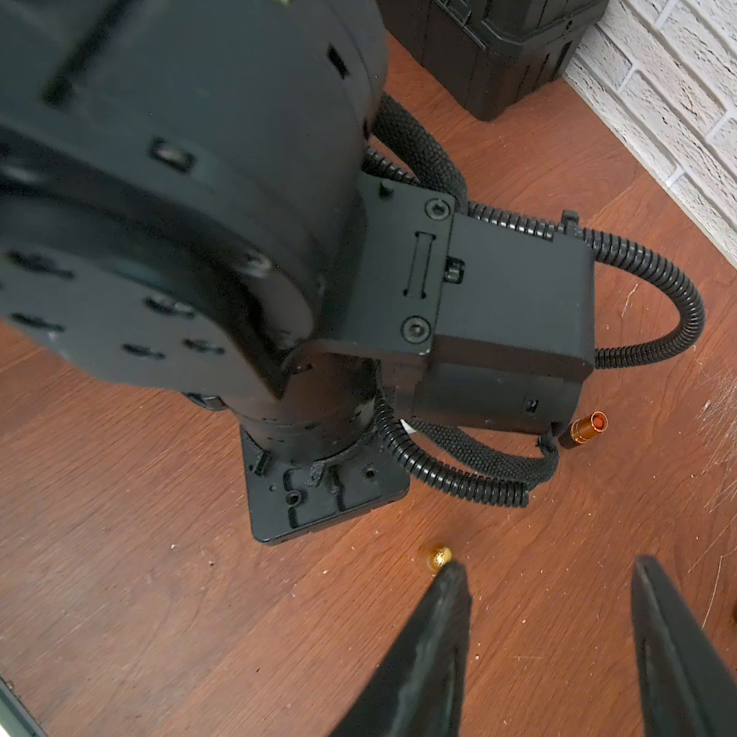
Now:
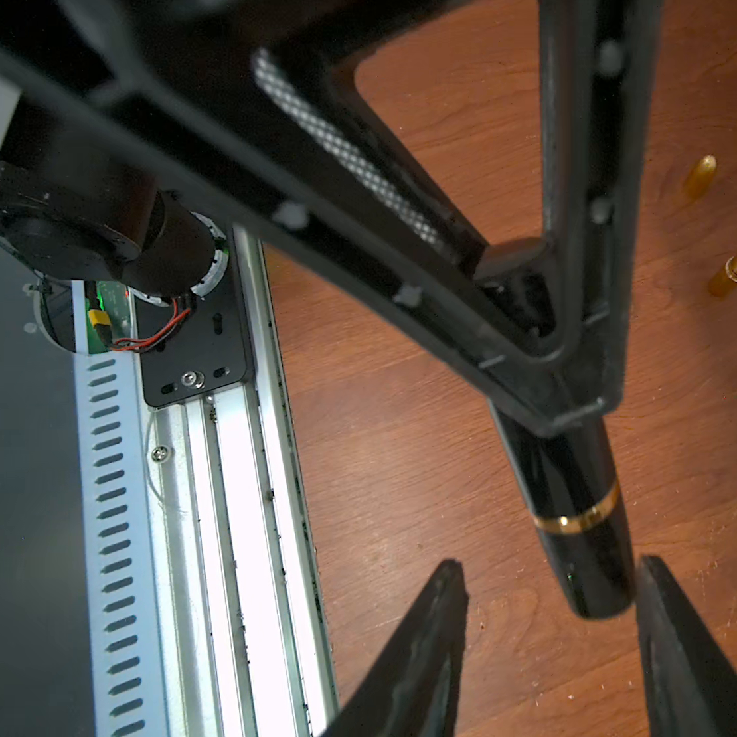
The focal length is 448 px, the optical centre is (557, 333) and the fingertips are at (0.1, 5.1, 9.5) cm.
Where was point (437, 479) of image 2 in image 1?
[109, 460]
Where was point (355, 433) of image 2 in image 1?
out of view
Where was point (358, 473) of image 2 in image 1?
out of view
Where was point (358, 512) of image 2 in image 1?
[3, 535]
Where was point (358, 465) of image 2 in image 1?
out of view
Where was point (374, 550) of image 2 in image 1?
[42, 561]
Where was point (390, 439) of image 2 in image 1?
[25, 446]
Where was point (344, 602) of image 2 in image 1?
[15, 631]
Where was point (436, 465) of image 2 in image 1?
[102, 448]
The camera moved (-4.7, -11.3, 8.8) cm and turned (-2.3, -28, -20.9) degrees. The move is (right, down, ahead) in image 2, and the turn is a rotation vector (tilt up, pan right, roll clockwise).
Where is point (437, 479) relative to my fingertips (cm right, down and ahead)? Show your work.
Same point in image 1: (109, 460)
Lens distortion: small
Corrected for the turn = (109, 460) rotated by (2.3, 28, 20.9) degrees = (410, 320)
Parallax in y = 320 − 479 = -159 px
Pixels from centre = 320 − 333 = -13 px
Depth = (focal length × move down − pixels from centre × move ahead) ÷ parallax = (448 × (-11.3) − (-13) × 8.8) ÷ (-159) = (-5062.4 − (-114.4)) ÷ (-159) = -4948 ÷ (-159) = 31.1 cm
Right of the camera ≈ -8.3 cm
Down from the camera ≈ 9.5 cm
From the fingertips = (right, down, depth) − fingertips = (-8.3, 9.5, 31.1) − (0.1, 5.1, 9.5) = (-8.4, 4.4, 21.6) cm
Is that point where the fingertips would close? no
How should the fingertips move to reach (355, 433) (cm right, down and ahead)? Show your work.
Same point in image 1: out of view, so can't triangulate
Depth by eye ≈ 31.9 cm
Right of the camera ≈ -14.4 cm
Down from the camera ≈ 6.6 cm
From the fingertips = (right, down, depth) − fingertips = (-14.4, 6.6, 31.9) − (0.1, 5.1, 9.5) = (-14.5, 1.5, 22.4) cm
Is that point where the fingertips would close? no
